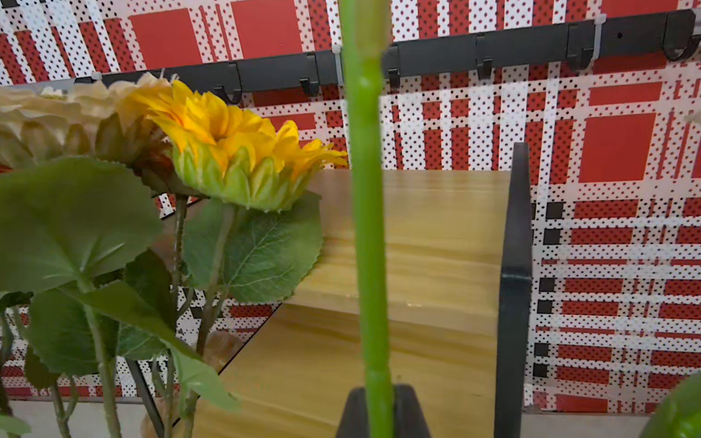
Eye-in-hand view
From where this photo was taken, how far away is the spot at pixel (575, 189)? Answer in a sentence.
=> The camera is 408 mm from the spot at pixel (575, 189).
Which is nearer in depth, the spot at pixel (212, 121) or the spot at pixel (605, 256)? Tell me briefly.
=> Should be the spot at pixel (212, 121).
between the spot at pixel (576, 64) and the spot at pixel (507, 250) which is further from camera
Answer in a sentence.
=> The spot at pixel (576, 64) lies farther out.
